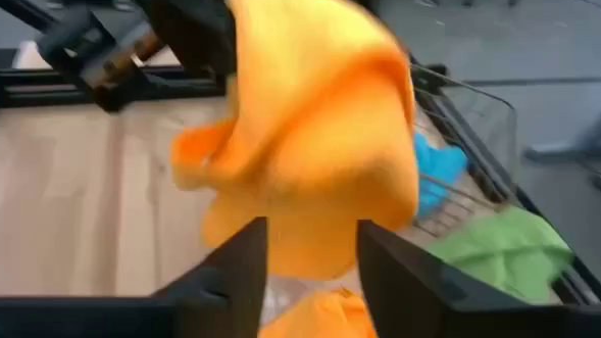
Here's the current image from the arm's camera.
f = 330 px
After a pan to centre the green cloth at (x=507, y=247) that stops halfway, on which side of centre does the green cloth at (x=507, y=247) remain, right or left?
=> right
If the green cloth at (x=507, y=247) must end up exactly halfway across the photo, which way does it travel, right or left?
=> left
